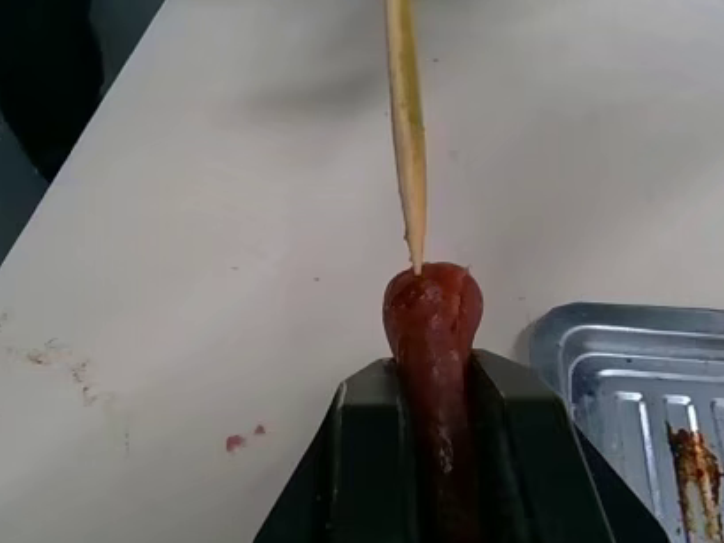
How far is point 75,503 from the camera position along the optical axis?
0.474 ft

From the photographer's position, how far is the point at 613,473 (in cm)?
6.8

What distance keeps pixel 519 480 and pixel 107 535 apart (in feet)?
0.35

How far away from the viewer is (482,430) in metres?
0.08

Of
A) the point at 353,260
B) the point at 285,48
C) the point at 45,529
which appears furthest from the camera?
the point at 285,48

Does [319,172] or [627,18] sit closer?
[319,172]

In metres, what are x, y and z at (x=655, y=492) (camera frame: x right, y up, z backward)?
(0.066, -0.050, -0.150)

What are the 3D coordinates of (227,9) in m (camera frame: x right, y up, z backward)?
(-0.045, 0.089, -0.245)

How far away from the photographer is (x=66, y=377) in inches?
6.37

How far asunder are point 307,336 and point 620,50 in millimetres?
158

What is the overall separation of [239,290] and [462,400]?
0.334 feet

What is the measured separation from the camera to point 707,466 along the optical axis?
0.504ft

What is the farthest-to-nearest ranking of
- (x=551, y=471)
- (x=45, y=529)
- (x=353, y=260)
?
1. (x=353, y=260)
2. (x=45, y=529)
3. (x=551, y=471)

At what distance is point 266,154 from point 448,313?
12.7cm

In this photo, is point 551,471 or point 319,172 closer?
point 551,471

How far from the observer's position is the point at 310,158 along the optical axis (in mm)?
206

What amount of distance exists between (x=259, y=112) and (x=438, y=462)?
0.16 metres

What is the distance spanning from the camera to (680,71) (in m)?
0.24

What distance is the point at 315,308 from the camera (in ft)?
0.58

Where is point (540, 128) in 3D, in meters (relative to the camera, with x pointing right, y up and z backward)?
(0.056, 0.045, -0.219)

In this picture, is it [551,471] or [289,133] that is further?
[289,133]

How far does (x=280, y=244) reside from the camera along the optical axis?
187mm

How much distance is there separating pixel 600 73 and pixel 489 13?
46mm
